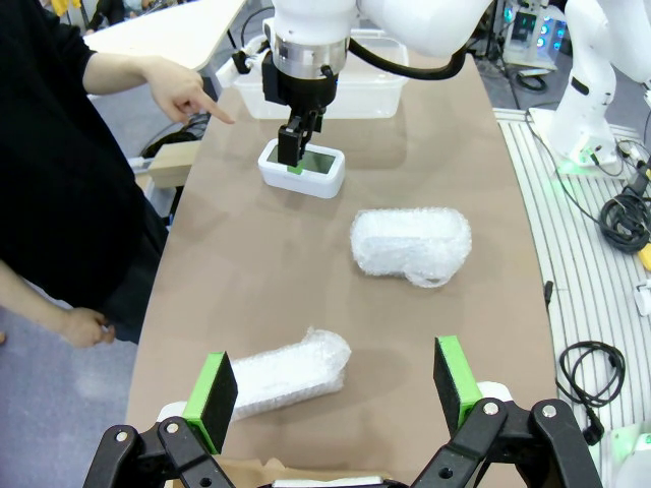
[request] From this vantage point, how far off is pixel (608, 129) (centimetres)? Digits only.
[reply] 70.1
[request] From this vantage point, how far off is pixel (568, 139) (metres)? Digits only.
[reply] 0.740
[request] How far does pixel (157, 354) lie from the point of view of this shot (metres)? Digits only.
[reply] 0.485
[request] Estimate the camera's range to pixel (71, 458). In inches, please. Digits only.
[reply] 48.4
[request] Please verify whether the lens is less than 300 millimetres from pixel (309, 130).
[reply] No.
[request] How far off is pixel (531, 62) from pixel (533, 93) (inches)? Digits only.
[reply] 12.6
